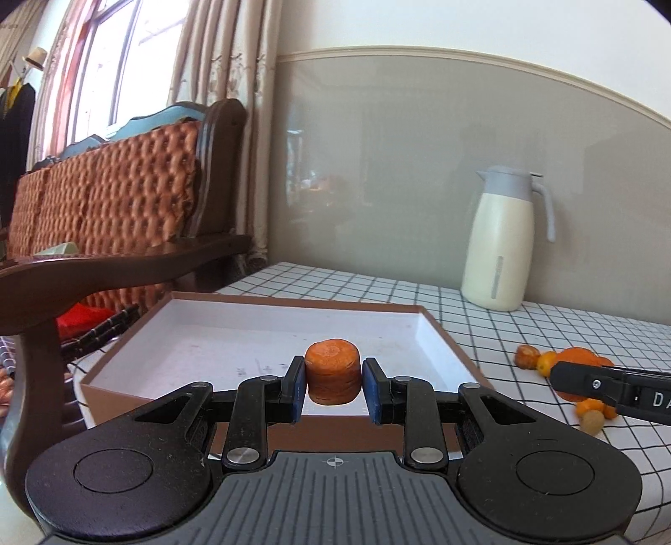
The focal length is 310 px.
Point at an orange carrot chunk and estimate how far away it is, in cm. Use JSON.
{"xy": [332, 369], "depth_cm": 13.7}
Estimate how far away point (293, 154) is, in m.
0.719
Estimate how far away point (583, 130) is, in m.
0.487
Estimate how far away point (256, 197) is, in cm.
72.8
